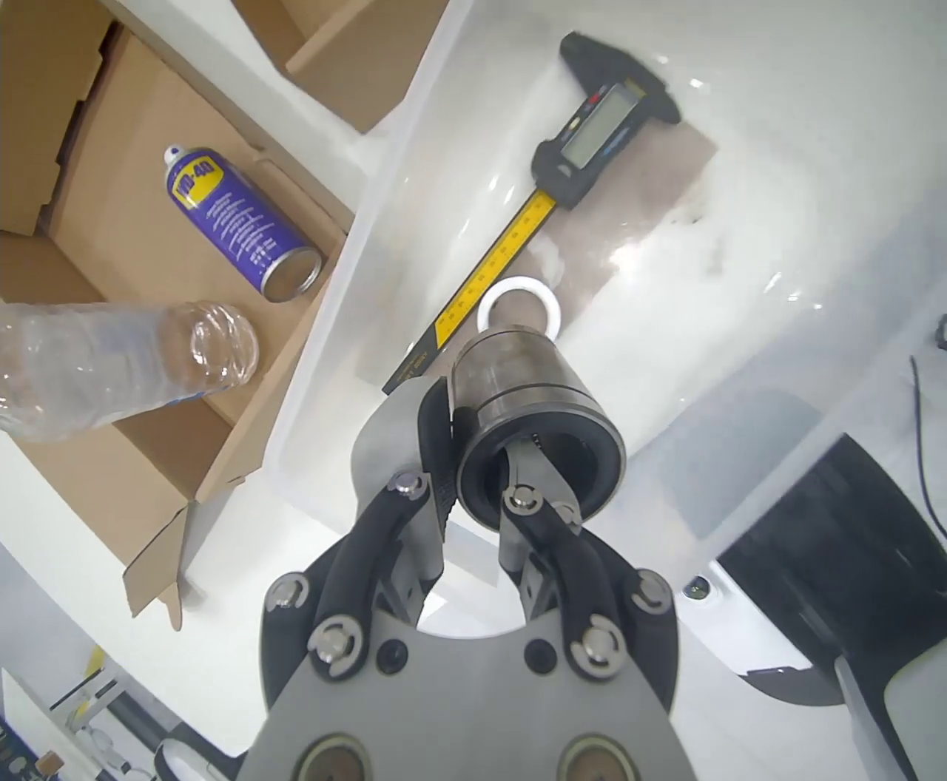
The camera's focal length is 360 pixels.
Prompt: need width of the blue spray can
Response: Approximately 4.3 centimeters

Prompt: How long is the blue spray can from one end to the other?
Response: Approximately 11.9 centimeters

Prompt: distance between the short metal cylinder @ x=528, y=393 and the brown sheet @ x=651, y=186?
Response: Approximately 16.1 centimeters

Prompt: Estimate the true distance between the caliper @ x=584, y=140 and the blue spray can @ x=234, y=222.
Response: Approximately 19.9 centimeters

